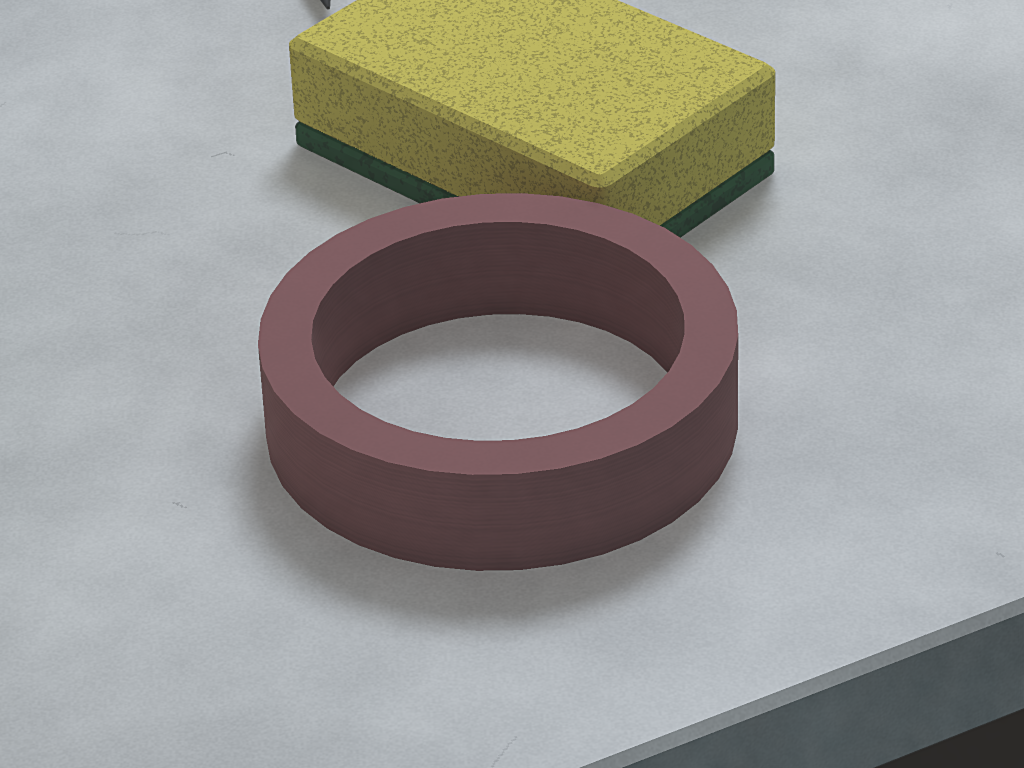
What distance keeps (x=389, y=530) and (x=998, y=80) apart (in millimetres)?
219

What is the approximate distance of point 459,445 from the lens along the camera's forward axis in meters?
0.75

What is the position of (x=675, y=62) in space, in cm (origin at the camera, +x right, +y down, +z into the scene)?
(3.6, -7.1, 85.2)

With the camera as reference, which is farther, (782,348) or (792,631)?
(782,348)

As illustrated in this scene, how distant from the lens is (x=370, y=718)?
0.72 meters

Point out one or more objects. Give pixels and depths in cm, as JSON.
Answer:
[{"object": "sponge", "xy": [535, 104], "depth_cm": 84.0}]

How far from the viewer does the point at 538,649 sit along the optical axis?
2.421 ft

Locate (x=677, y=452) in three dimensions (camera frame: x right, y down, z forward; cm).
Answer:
(3.3, 1.4, 75.9)

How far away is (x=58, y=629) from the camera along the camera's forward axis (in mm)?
747

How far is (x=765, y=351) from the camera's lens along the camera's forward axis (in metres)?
0.81

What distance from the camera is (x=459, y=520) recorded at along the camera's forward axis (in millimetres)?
750

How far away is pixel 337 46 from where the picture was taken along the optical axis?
0.86 meters

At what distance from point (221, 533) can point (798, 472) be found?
117mm

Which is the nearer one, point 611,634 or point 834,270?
point 611,634

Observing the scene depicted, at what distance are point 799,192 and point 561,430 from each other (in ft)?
0.33

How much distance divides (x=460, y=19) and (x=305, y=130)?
0.144 ft

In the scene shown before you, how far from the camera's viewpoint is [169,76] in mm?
908

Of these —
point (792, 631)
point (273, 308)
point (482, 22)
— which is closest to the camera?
point (792, 631)
